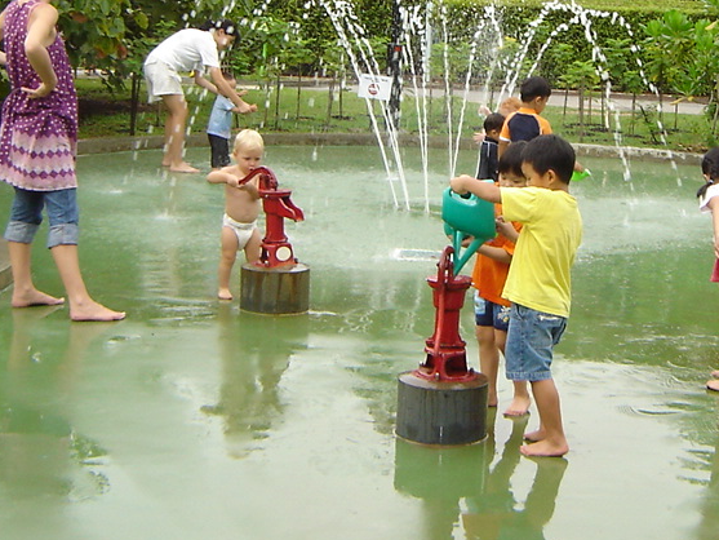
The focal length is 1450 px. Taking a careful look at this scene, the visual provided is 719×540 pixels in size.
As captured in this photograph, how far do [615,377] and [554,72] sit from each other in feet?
42.6

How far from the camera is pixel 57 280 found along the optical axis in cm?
836

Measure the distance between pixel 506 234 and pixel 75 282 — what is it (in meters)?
2.52

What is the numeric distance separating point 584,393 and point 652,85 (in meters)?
11.9

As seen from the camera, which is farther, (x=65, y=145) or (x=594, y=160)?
(x=594, y=160)

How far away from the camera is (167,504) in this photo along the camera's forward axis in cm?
489

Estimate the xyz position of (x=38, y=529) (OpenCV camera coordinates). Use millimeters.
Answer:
(-994, 801, 4649)

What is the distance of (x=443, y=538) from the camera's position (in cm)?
467

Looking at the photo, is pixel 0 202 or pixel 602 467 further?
pixel 0 202

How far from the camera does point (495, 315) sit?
19.6 feet

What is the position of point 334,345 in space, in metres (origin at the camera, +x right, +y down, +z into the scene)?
(-0.11, 0.36, 7.06)

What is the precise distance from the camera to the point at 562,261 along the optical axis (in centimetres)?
534

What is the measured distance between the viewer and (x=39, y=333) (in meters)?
7.09

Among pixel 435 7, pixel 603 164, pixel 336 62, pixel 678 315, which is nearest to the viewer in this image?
pixel 678 315

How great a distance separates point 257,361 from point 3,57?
207cm

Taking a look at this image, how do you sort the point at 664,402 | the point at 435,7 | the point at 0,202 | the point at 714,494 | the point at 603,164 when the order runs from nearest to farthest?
the point at 714,494 < the point at 664,402 < the point at 0,202 < the point at 603,164 < the point at 435,7

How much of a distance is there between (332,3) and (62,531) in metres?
20.9

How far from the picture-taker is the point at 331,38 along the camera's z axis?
2558cm

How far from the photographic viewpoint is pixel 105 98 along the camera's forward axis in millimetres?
19153

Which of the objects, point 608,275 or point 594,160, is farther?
point 594,160

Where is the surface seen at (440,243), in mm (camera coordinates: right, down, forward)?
(565, -184, 10000)

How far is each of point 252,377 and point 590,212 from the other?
18.6 ft

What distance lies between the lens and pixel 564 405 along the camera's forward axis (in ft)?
20.4
